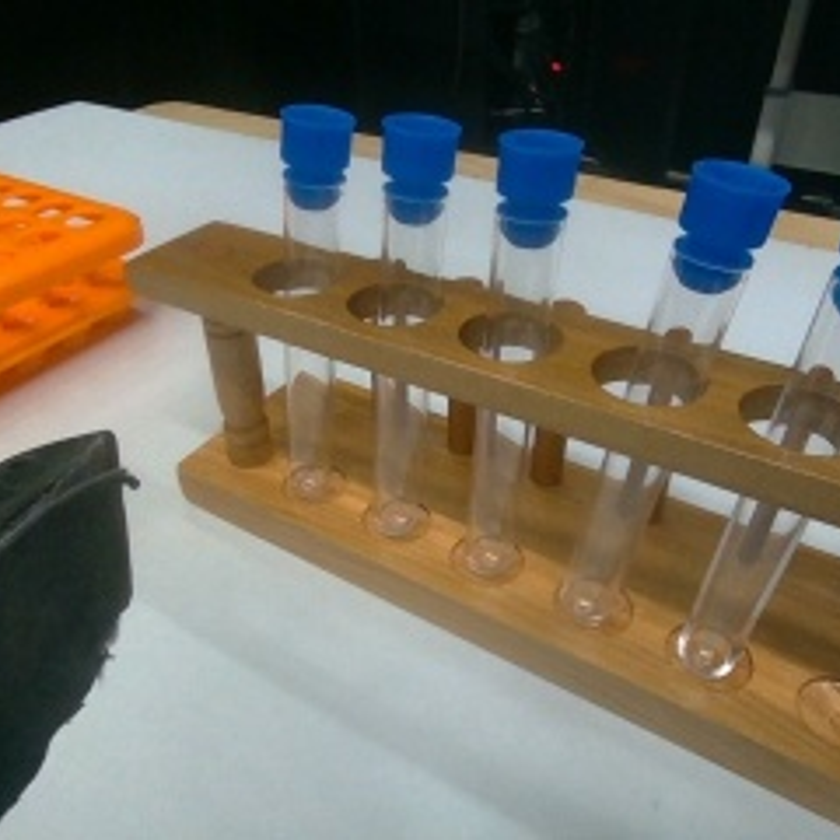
- Quick one: depth of the blue cap seen at (313, 124)? Answer in centimeters. Reply in plain English.
- Depth: 16.2 cm.
- How long would the blue cap seen at (313, 124) be if I held it up to a ruler? Answer in centimeters. Reply in plain English.
- Looks like 2.2 cm.
- The blue cap seen at (313, 124) — how wide is it in reality? Answer in centimeters. Reply in plain English.
- Close to 1.5 cm.
- How far does the wooden rack seen at (824, 729) lie from the point of view of this shot? Answer in centimeters. Reply in plain English.
- The camera is 16.6 cm from the wooden rack seen at (824, 729).
